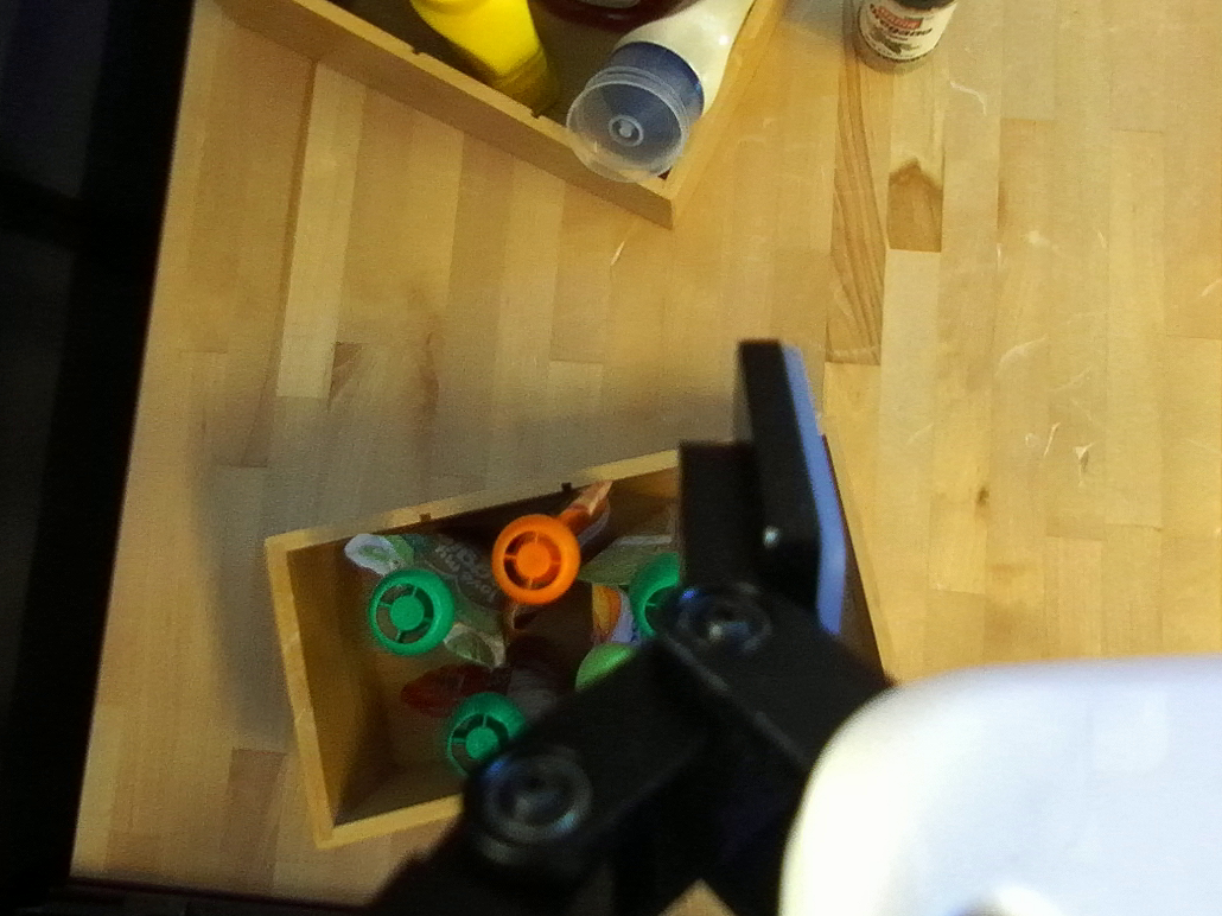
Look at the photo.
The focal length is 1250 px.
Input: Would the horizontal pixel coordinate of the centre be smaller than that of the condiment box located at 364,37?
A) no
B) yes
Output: A
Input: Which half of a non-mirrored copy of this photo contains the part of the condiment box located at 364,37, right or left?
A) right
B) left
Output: B
